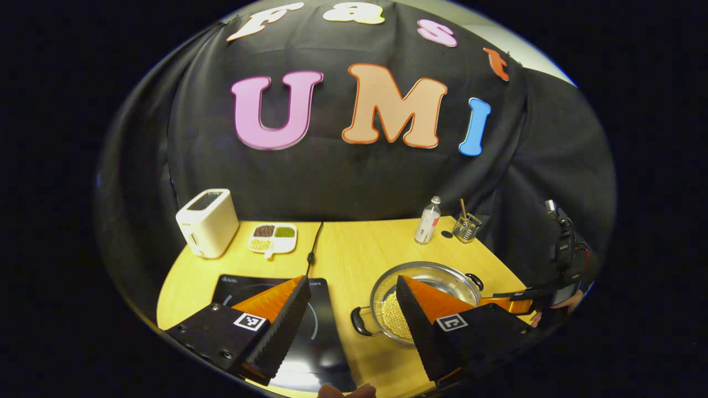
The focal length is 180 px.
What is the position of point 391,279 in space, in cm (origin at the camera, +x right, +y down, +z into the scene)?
(8.3, 19.7, 35.4)

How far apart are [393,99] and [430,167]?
0.31 metres

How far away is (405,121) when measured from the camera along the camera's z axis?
0.49 meters

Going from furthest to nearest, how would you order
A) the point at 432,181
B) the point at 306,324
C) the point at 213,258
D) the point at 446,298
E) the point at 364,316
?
the point at 432,181 > the point at 213,258 > the point at 364,316 > the point at 306,324 > the point at 446,298

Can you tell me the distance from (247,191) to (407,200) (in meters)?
0.61

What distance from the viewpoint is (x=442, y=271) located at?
0.37 m

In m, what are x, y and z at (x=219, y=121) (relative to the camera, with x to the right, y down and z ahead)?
(-0.439, -0.296, 0.387)

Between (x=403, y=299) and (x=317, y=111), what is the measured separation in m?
0.52

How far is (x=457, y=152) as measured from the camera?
58.4cm

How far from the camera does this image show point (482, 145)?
57.8 centimetres

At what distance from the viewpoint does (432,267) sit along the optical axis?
0.38 meters

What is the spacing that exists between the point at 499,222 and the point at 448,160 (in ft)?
2.02

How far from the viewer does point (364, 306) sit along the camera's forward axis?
1.103ft

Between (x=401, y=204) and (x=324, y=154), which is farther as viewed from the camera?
(x=401, y=204)

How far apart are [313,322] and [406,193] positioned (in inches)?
22.56

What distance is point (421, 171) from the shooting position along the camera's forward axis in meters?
0.61

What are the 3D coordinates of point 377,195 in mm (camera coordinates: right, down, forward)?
(83, -26, 643)

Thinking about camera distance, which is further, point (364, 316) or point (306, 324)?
point (364, 316)

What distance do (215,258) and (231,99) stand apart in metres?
0.56

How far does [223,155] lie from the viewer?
454mm

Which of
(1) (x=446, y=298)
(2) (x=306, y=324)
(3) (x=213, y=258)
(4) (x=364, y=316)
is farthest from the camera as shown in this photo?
(3) (x=213, y=258)

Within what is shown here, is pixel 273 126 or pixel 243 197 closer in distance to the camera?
pixel 273 126

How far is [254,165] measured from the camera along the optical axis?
0.50 meters
